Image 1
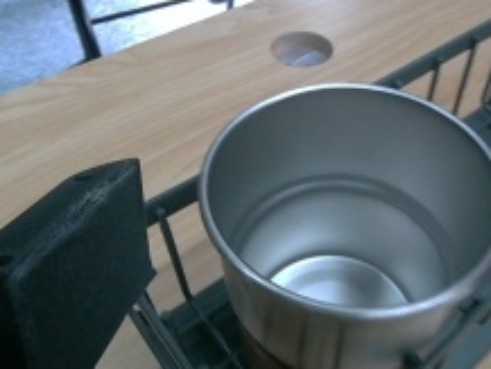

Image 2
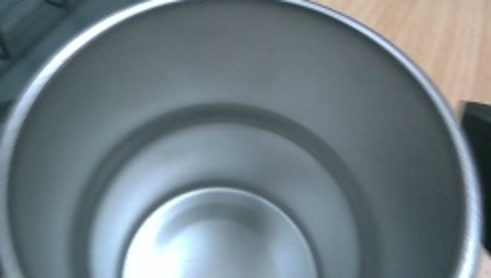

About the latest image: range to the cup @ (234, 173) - 119 mm.
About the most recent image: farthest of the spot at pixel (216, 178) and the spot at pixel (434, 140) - The spot at pixel (216, 178).
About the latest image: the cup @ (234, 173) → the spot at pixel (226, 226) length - 15 mm.
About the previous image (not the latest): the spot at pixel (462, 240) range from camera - 142 mm.
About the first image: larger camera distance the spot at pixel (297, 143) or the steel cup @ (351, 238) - The steel cup @ (351, 238).
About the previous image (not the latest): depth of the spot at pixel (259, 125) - 147 mm.
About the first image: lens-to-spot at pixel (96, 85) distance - 369 mm.
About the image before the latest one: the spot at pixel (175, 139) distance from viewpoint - 327 mm.
